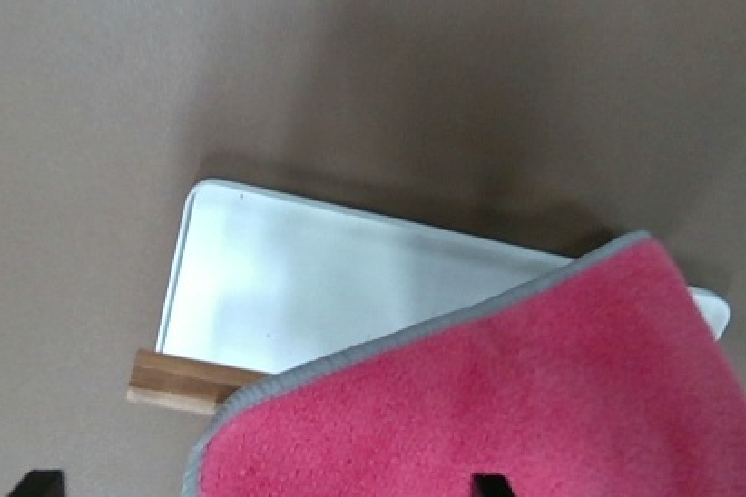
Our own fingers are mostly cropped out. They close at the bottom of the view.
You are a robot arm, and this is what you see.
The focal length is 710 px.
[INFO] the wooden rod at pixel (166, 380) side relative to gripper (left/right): Left
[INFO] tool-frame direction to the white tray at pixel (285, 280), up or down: Up
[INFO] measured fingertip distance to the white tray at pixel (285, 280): 0.135 m
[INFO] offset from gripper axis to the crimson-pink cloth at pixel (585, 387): Right: 0.093 m, then up: 0.008 m
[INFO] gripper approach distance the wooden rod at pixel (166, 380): 0.030 m
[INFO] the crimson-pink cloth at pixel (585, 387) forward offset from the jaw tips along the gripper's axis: 0.051 m
